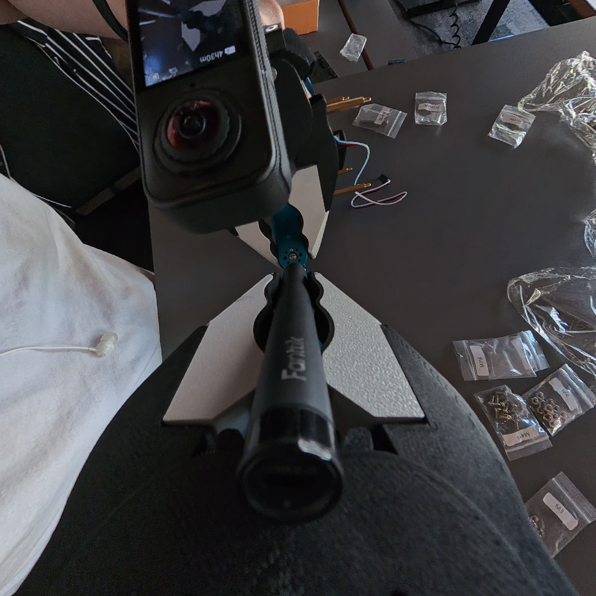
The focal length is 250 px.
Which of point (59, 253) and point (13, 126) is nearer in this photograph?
point (59, 253)

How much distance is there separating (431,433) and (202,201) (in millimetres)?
87

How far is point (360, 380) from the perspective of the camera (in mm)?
74

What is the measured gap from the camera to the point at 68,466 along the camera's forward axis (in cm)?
17.3

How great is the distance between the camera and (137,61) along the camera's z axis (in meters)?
0.082

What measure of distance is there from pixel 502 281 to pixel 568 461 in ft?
0.581

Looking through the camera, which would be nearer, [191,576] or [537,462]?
[191,576]

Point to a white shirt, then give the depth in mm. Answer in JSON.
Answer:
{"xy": [64, 306], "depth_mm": 210}

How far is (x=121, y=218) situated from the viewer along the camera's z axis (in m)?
1.065

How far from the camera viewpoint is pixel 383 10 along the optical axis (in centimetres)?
91.8

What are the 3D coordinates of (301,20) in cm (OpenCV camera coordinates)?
(1.2, -96.3, 86.8)

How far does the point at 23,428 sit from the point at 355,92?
503 millimetres

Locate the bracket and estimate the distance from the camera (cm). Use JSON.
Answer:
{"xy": [290, 255], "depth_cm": 22.4}

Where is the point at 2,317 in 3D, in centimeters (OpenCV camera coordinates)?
(-20.3, 1.4, 17.2)

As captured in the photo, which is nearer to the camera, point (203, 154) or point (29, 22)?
point (203, 154)

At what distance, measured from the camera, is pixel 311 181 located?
16.7 cm

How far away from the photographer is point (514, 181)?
1.011 ft

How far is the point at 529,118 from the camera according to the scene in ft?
1.075

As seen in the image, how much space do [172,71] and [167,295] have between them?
25.5 cm

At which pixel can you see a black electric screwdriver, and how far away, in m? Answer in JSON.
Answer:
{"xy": [295, 361], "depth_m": 0.067}

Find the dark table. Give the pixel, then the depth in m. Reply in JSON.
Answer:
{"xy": [451, 225], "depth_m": 0.298}
